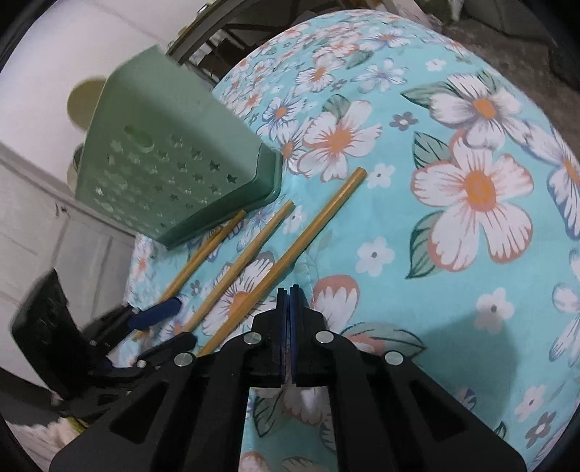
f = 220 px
closer one? the spot at <309, 78> / the spot at <393, 271>
=> The spot at <393, 271>
Tell me which of the spot at <470, 291> and the spot at <180, 295> is more distant from the lens.
=> The spot at <180, 295>
How far back from the lens is the spot at <263, 204>?
=> 164 mm
In this picture, how far from the camera is the spot at <247, 220>?
=> 169 mm
So how far away from us is the spot at <312, 52> in this picture?
=> 217 mm
What distance is there between the spot at <263, 204> and the spot at <393, 271>?
=> 106 mm
